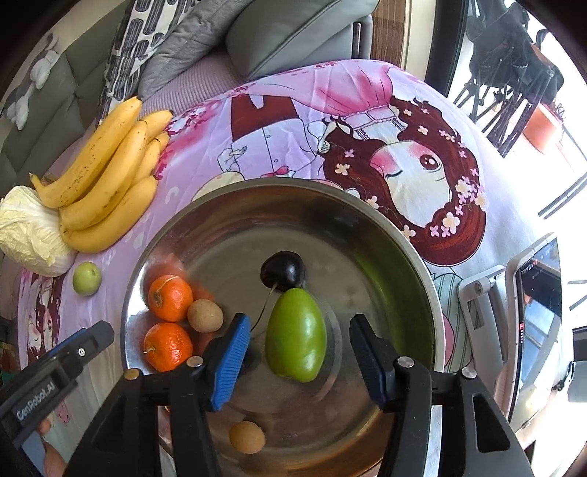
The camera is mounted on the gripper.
the small green fruit at pixel (296, 328) measured width (mm):
38
camera depth of the steel bowl at pixel (323, 428) (mm):
126
true distance the small green fruit at pixel (296, 328) to the steel bowl at pixel (323, 428) (mm):
81
